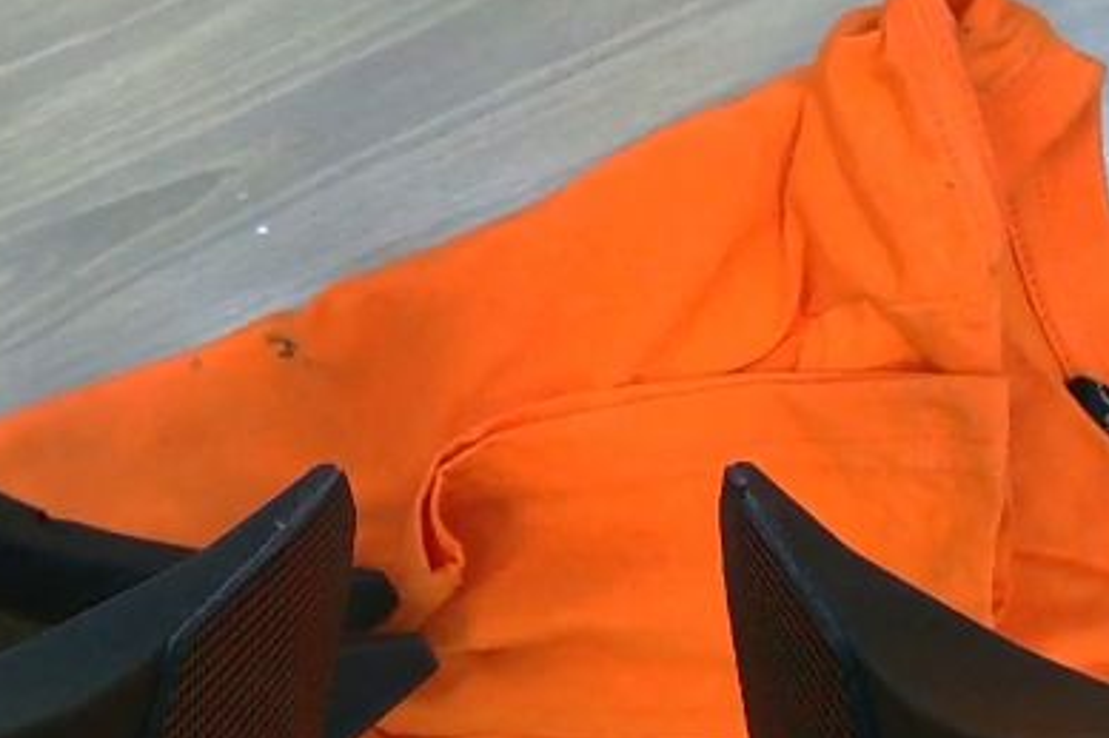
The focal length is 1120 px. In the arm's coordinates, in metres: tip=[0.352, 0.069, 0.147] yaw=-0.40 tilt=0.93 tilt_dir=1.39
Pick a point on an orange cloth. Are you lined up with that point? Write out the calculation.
Orange cloth: pixel (848, 280)
Where the gripper would land if lowered vertically: (682, 443)
Gap right in the image ≈ 0.038 m
Gap up in the image ≈ 0.034 m
Image right, in the arm's axes = (cos(yaw), sin(yaw)) = (cos(-0.40), sin(-0.40)) = (0.921, -0.389)
Image up, in the arm's axes = (-sin(yaw), cos(yaw)) = (0.389, 0.921)
Move = gap right * image right + gap up * image up = 0.038 * (0.921, -0.389) + 0.034 * (0.389, 0.921) = (0.048, 0.017) m
Target = tip + move = (0.352, 0.069) + (0.048, 0.017) = (0.400, 0.086) m
Distance to move = sqrt(0.048^2 + 0.017^2) = 0.051 m
Lined up (within 0.02 m)? 0.051 >= 0.02, so no
